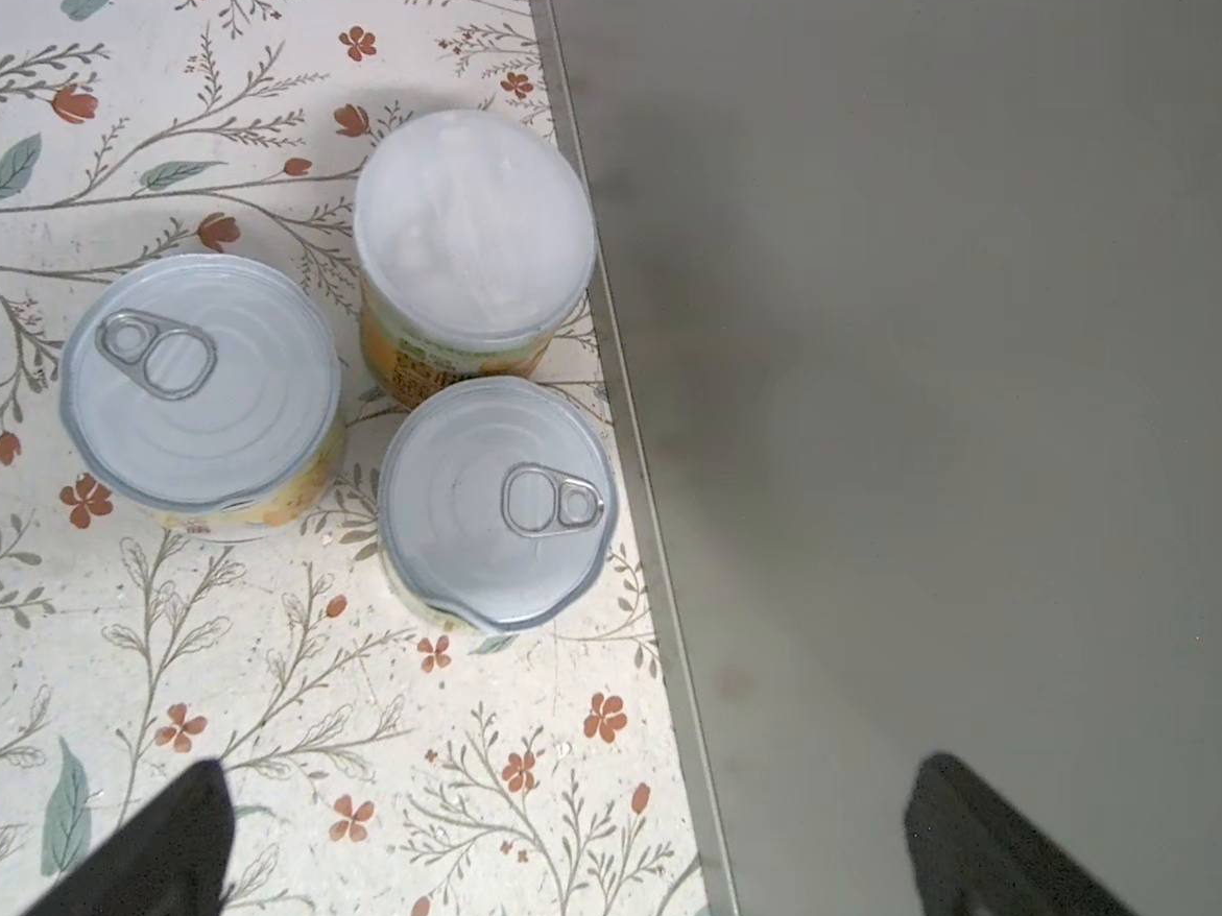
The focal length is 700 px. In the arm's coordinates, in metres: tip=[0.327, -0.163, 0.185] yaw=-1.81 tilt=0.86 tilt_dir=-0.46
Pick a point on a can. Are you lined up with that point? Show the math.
Can: at (205, 424)
Going straight down, the gripper lands at: (444, 728)
Gap right in the picture: about -0.078 m
Gap up in the picture: about 0.080 m
Picture right, in the arm's axes = (cos(yaw), sin(yaw)) = (cos(-1.81), sin(-1.81)) = (-0.237, -0.972)
Picture up, in the arm's axes = (-sin(yaw), cos(yaw)) = (0.972, -0.237)
Move = gap right * picture right + gap up * picture up = -0.078 * (-0.237, -0.972) + 0.080 * (0.972, -0.237) = (0.096, 0.057) m
New position = tip + move = (0.327, -0.163) + (0.096, 0.057) = (0.423, -0.106) m
Distance to move = sqrt(0.096^2 + 0.057^2) = 0.112 m
Lined up (within 0.02 m)? 0.112 >= 0.02, so no
